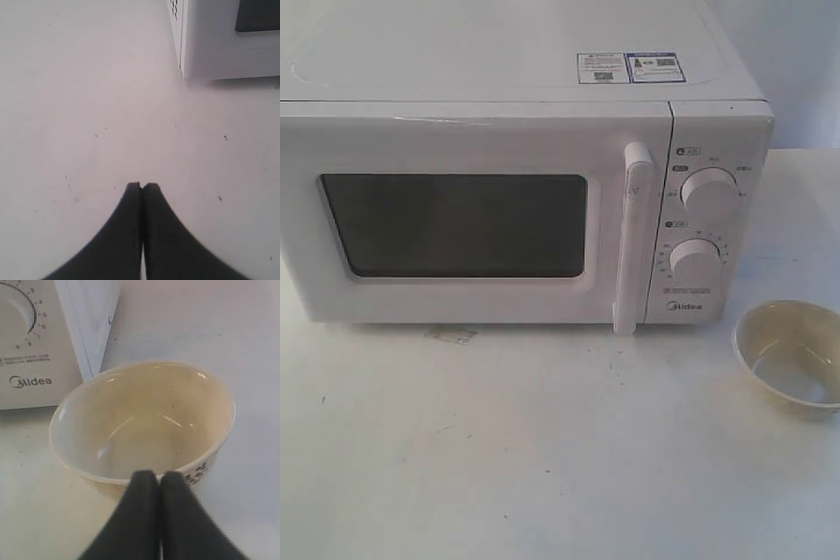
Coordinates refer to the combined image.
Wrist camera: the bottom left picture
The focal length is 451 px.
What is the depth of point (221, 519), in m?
0.311
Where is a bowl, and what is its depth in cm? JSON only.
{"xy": [142, 420], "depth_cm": 38.0}
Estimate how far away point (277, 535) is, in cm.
29.6
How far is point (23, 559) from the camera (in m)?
0.308
